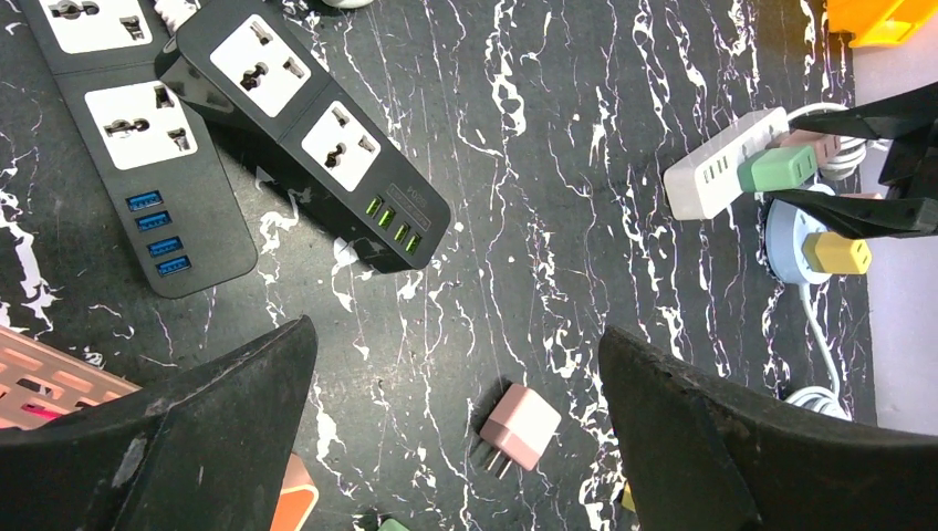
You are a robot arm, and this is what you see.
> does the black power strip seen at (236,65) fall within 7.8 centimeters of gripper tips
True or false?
false
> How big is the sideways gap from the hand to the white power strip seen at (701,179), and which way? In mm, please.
right: 205 millimeters
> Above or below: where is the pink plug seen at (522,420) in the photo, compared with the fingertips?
below
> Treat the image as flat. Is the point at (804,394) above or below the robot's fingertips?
below
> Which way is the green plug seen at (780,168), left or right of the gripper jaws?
right
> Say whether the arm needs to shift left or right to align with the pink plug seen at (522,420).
right
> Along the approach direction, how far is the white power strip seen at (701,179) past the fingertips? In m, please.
0.232 meters
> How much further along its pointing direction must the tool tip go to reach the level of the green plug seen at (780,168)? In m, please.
0.235 meters
